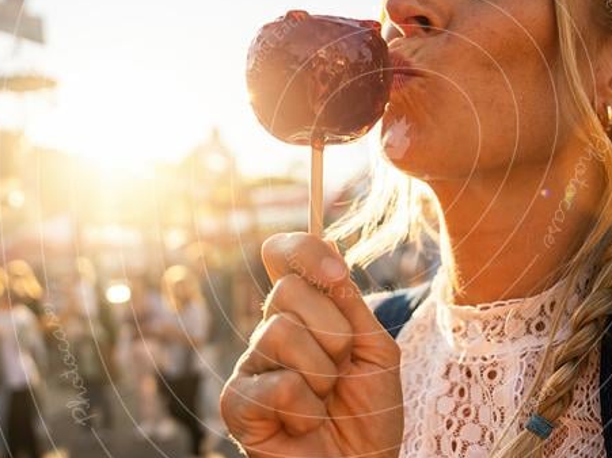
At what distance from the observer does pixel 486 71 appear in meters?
1.46

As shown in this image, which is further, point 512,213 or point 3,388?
point 3,388

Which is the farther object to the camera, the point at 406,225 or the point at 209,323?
the point at 209,323

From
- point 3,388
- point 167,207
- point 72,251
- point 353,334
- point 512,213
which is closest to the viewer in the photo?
point 353,334

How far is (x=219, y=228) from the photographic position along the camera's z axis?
6073 mm

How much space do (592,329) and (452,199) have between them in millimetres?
396

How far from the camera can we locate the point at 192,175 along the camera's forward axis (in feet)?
8.27

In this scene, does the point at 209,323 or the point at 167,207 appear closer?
the point at 167,207

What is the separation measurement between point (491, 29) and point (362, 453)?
2.56 feet

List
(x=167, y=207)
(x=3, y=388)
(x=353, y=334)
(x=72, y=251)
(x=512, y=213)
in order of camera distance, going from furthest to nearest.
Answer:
1. (x=72, y=251)
2. (x=3, y=388)
3. (x=167, y=207)
4. (x=512, y=213)
5. (x=353, y=334)

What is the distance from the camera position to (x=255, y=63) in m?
1.47

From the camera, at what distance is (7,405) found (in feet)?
19.1

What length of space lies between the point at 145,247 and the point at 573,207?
7830 mm

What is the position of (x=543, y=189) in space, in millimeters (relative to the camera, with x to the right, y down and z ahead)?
(481, -81, 1611)

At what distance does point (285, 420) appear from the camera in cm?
127

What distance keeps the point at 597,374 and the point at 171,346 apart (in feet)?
15.4

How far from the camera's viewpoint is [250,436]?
50.6 inches

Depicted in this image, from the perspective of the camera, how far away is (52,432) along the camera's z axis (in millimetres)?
7644

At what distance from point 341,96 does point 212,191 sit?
107 cm

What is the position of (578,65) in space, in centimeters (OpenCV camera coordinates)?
(52, -31, 150)

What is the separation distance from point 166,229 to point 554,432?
21.3 ft

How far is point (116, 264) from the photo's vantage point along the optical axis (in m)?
9.30

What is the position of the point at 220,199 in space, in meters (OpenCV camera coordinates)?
(-0.28, -0.10, 2.75)
